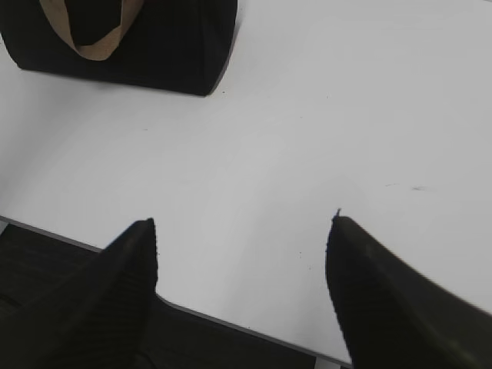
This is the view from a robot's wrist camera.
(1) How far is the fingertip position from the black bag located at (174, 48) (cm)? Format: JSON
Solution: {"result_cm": 32.8}
